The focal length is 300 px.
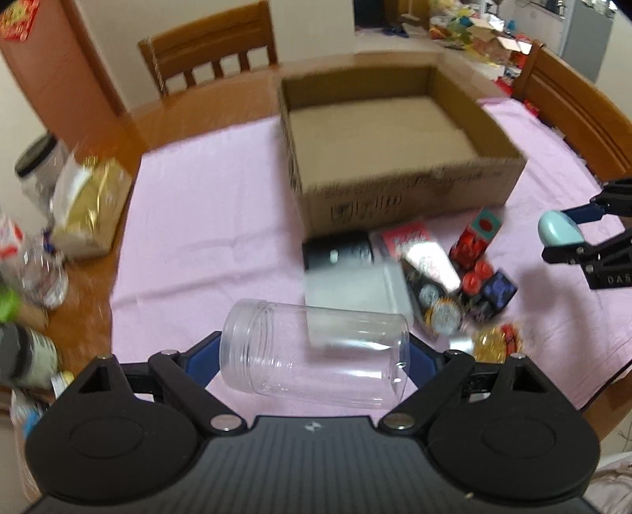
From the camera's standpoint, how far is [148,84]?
163.5cm

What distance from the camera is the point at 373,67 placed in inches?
14.50

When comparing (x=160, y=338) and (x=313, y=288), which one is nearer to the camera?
(x=313, y=288)

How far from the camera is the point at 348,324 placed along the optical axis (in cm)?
13.3

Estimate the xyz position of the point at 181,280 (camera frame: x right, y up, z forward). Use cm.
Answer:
(-14.6, -1.6, 30.3)

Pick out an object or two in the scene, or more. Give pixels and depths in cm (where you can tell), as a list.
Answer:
- cardboard box (411, 198): 27.2 cm
- transparent jar (316, 352)
- pink cloth (198, 222): 34.0 cm

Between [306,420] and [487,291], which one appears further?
[487,291]

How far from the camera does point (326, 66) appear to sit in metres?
0.521

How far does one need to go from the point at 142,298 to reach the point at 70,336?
0.137 metres

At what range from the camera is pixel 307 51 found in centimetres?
173.3

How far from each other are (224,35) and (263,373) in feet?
2.949

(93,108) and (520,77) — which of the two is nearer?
(520,77)

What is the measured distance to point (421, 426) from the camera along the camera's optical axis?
5.7 cm

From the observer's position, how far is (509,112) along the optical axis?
403mm

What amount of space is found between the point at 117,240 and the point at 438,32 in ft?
12.225

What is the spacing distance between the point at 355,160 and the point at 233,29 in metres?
0.673

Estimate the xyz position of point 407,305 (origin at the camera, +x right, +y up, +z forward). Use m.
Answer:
(0.075, -0.031, 0.225)

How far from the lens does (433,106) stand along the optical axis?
398 mm
